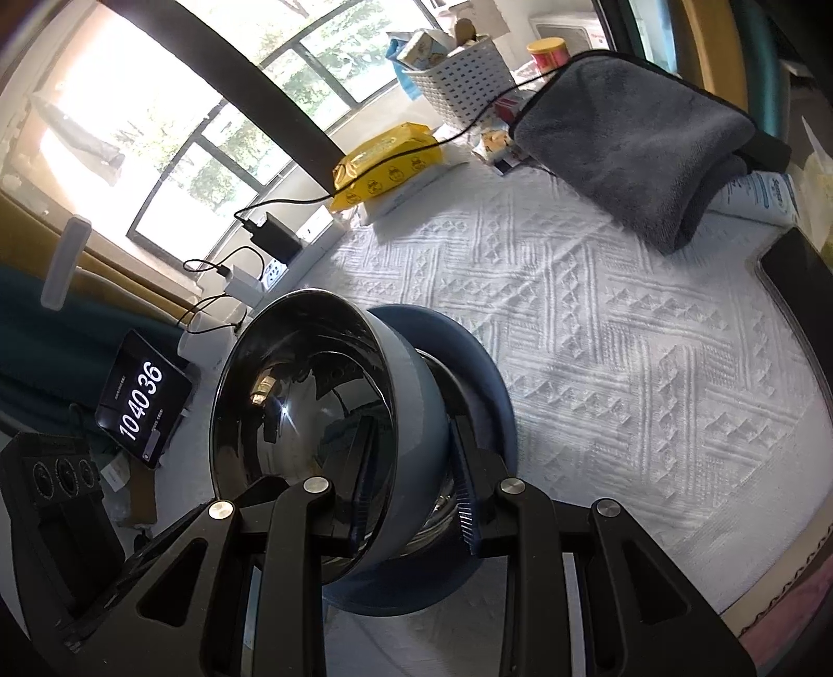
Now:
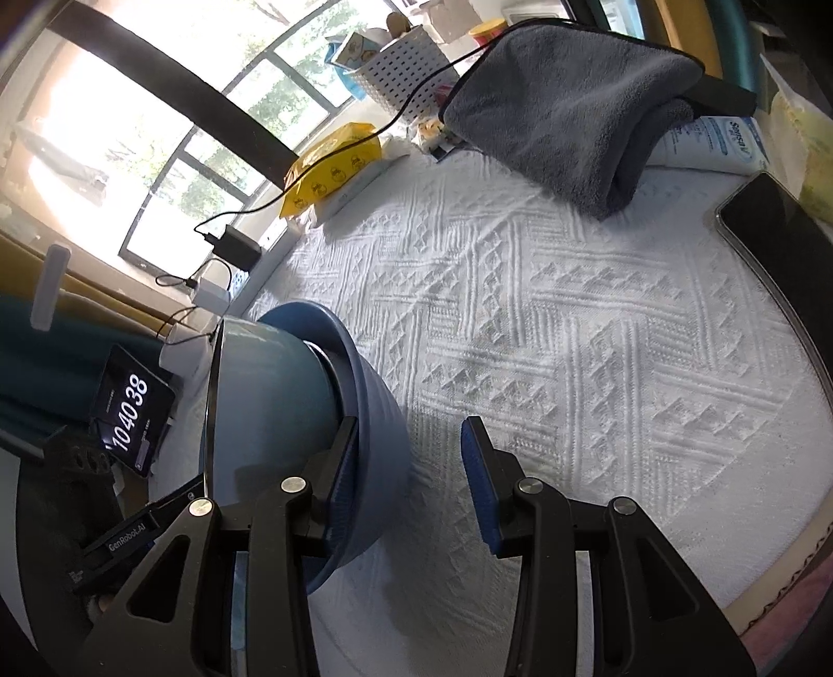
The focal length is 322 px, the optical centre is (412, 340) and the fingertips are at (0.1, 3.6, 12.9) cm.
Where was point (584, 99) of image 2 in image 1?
[656, 140]
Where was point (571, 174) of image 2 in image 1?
[644, 210]
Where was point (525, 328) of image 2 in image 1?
[603, 347]
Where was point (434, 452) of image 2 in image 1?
[517, 458]
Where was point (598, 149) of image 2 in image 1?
[674, 193]
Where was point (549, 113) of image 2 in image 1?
[619, 146]
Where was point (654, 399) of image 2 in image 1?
[706, 412]
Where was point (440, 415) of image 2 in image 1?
[523, 423]
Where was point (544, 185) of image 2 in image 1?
[615, 214]
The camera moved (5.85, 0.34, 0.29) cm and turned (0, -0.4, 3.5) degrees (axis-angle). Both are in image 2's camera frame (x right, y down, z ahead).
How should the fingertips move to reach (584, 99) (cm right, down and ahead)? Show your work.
In image 1: (656, 140)
Lens distortion: too large to triangulate
Depth by eye: about 15.2 cm
Right of the camera: about 12.1 cm
Down from the camera: about -16.8 cm
Offset = (right, down, depth) - fingertips = (12.1, -16.8, 15.2) - (0.1, 3.6, 12.9) = (12.0, -20.4, 2.3) cm
Between the fingers? no
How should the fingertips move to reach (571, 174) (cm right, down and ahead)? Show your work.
In image 1: (644, 210)
Lens distortion: too large to triangulate
Depth by eye: about 16.4 cm
Right of the camera: about 10.0 cm
Down from the camera: about -10.4 cm
Offset = (right, down, depth) - fingertips = (10.0, -10.4, 16.4) - (0.1, 3.6, 12.9) = (9.9, -14.0, 3.5) cm
Between the fingers? no
